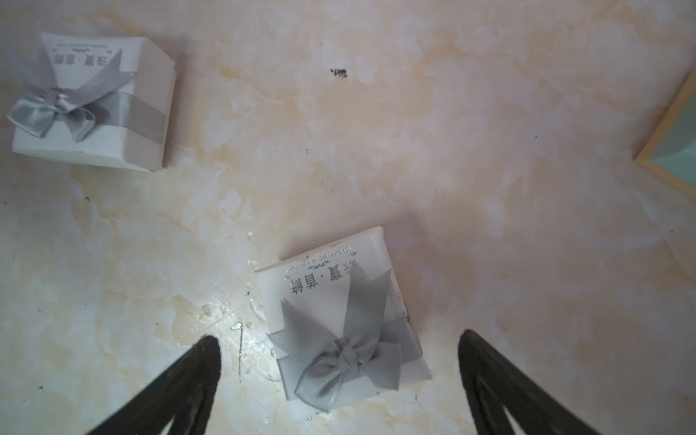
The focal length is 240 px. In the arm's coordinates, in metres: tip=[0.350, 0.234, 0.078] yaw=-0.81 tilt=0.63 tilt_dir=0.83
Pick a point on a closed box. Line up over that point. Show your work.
Closed box: at (327, 297)
Spot straight below the gripper: (343, 323)
Error right in the image ~ -0.009 m
Error up in the image ~ 0.011 m
Image right, in the arm's axes = (cos(yaw), sin(yaw)) = (cos(-0.81), sin(-0.81)) = (0.689, -0.724)
Image up, in the arm's axes = (-sin(yaw), cos(yaw)) = (0.724, 0.689)
Move = error right * image right + error up * image up = -0.009 * (0.689, -0.724) + 0.011 * (0.724, 0.689) = (0.002, 0.014) m
Goal = tip + move = (0.350, 0.234) + (0.002, 0.014) = (0.352, 0.248) m
Distance to move = sqrt(0.002**2 + 0.014**2) = 0.014 m
Lined up before the move (within 0.02 m)? 0.014 < 0.02, so yes
